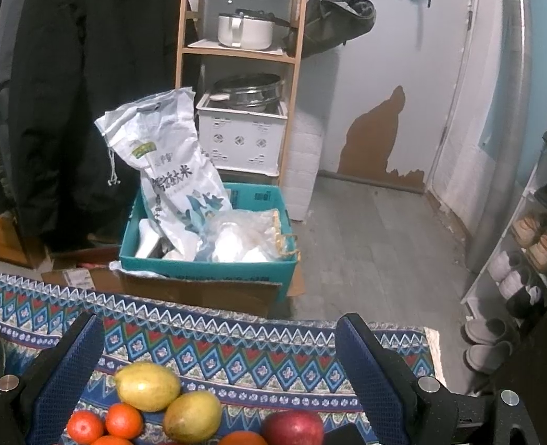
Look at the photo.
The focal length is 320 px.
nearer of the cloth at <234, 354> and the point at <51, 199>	The cloth at <234, 354>
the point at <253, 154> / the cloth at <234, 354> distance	523 millimeters
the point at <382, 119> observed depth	1573 millimeters
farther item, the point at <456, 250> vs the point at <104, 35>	The point at <456, 250>
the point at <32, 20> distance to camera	410 millimeters
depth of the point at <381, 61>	1394 millimeters
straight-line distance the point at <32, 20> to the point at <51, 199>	413 millimeters
